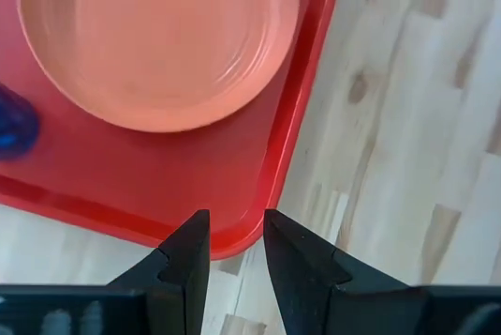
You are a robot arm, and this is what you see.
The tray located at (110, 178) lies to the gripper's left.
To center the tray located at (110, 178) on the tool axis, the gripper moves 0.113 m to the left and 0.053 m down.
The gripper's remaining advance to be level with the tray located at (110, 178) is 0.182 m.
